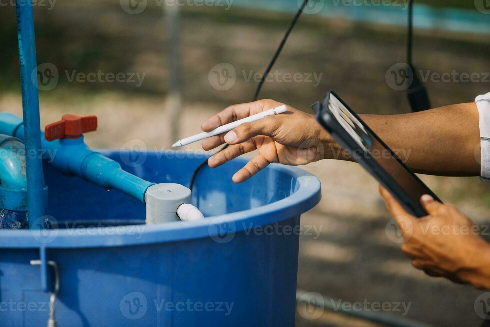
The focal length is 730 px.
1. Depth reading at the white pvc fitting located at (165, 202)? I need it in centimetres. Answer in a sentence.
Measured from the camera, the white pvc fitting located at (165, 202) is 95.2cm away.
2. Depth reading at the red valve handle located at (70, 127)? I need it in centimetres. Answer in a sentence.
Measured from the camera, the red valve handle located at (70, 127) is 104.8cm away.
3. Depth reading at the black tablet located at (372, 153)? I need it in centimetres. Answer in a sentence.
Measured from the camera, the black tablet located at (372, 153) is 90.9cm away.
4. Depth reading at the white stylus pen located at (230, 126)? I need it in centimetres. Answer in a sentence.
Measured from the camera, the white stylus pen located at (230, 126) is 106.8cm away.
